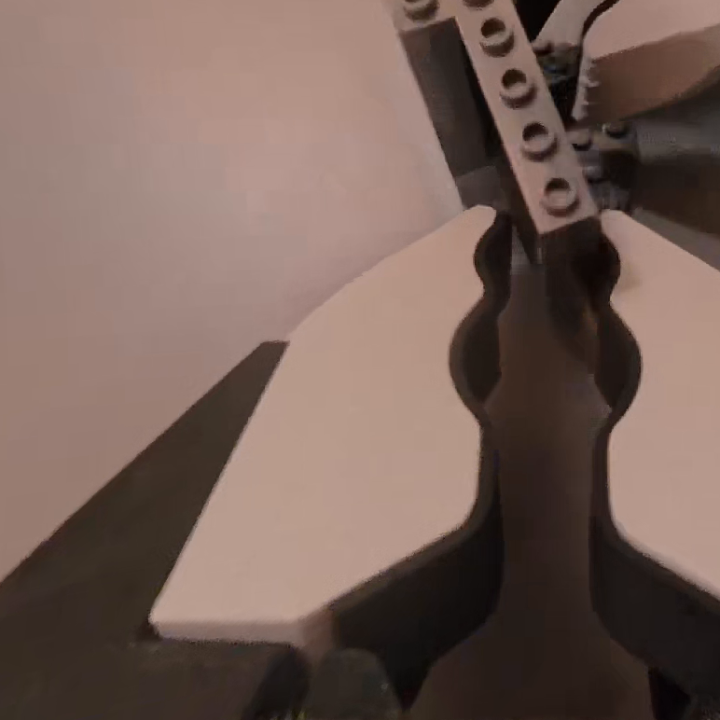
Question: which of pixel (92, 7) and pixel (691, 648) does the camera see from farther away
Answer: pixel (92, 7)

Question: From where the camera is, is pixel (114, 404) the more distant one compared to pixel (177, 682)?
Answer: yes

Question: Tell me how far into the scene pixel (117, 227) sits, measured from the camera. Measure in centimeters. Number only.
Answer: 17.5

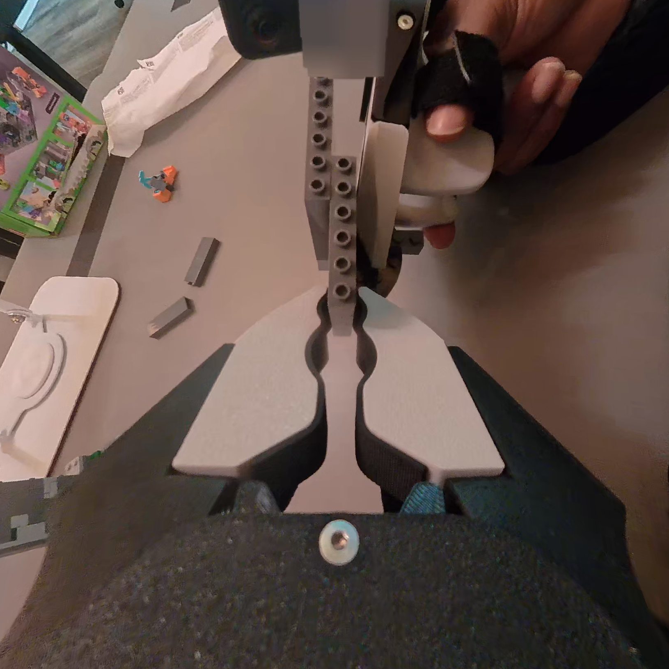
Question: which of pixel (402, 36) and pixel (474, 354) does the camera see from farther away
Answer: pixel (474, 354)

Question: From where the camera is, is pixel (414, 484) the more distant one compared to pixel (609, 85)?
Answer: no

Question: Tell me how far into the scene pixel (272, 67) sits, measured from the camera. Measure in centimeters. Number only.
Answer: 37.5

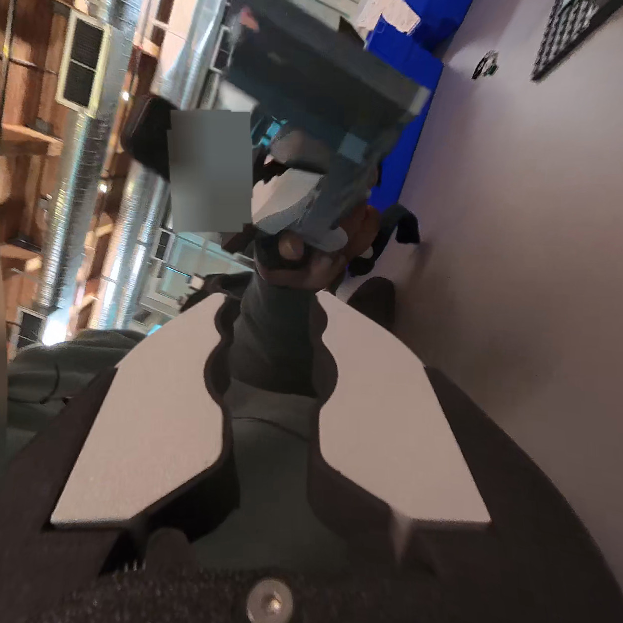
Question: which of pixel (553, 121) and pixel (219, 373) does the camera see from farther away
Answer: pixel (553, 121)

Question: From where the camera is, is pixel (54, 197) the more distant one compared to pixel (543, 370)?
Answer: yes

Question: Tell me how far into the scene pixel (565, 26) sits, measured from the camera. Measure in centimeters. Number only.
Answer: 27.6

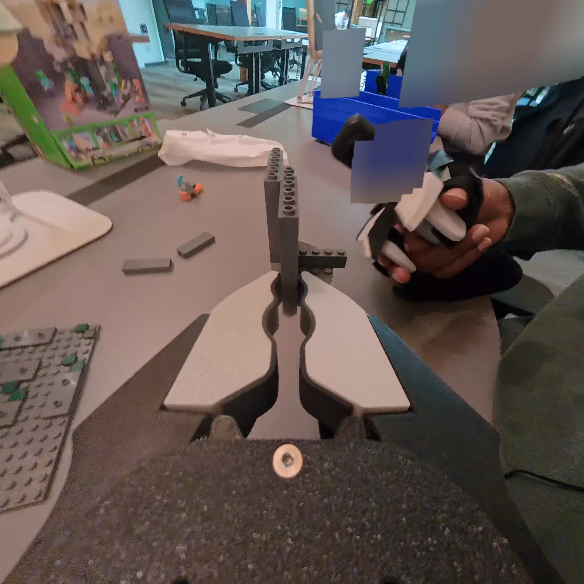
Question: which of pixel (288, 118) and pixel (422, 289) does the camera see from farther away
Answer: pixel (288, 118)

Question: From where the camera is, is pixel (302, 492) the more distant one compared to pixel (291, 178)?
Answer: no

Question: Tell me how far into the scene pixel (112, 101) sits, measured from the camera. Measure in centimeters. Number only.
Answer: 42.8

